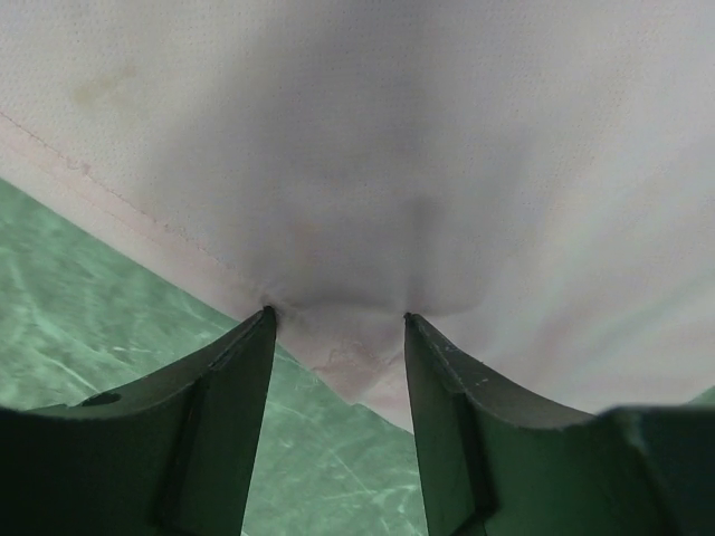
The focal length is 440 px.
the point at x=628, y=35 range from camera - 11.5 cm.
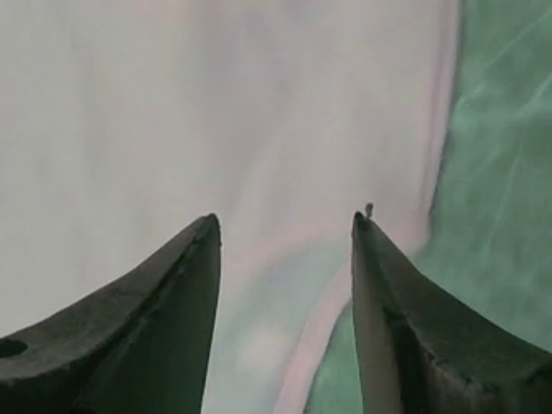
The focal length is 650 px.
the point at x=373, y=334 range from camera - 10.2 cm.
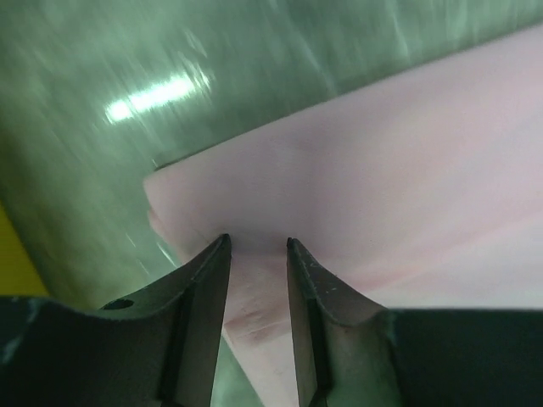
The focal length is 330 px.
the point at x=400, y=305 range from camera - 17.4 cm.
